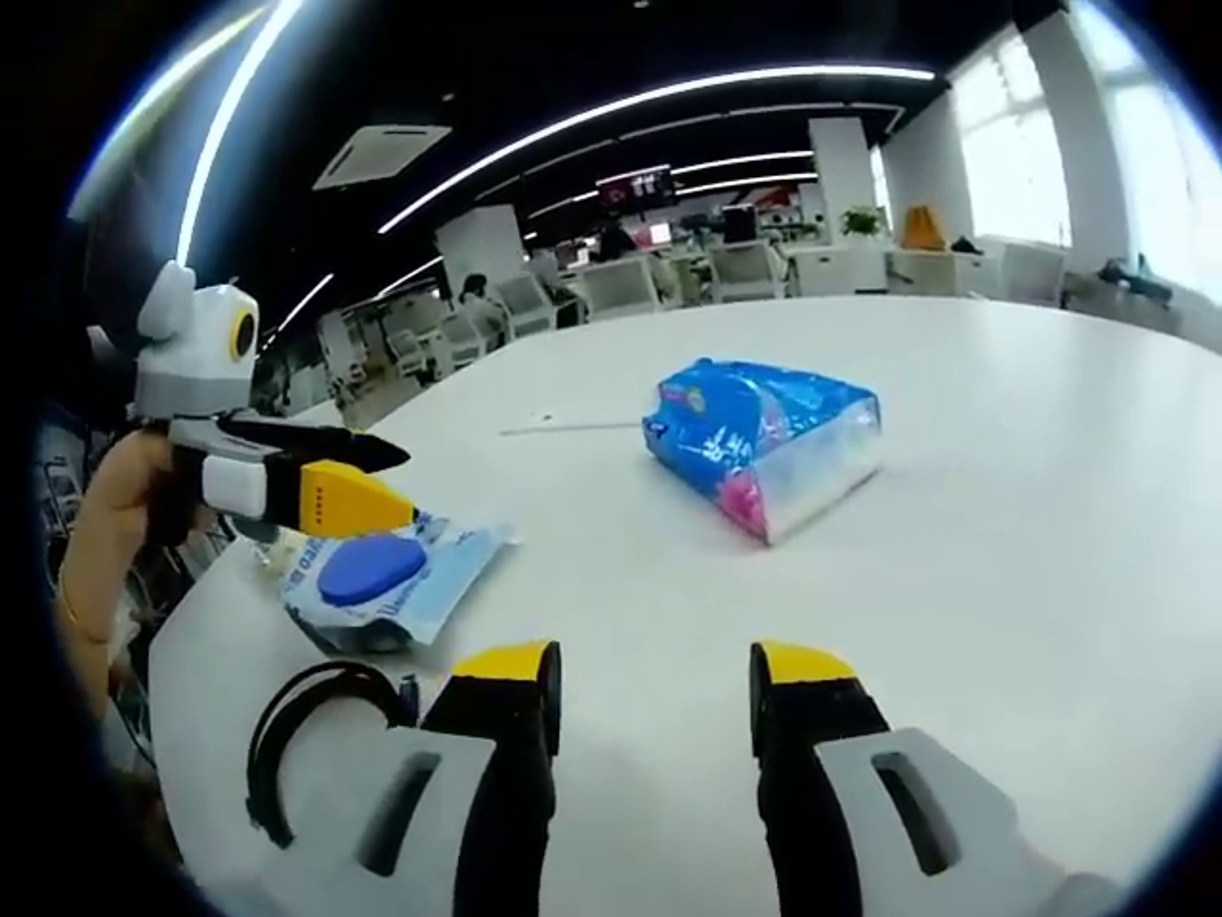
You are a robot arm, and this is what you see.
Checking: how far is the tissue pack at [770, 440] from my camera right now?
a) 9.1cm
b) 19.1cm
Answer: b
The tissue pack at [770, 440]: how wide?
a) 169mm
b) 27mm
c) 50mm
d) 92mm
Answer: d
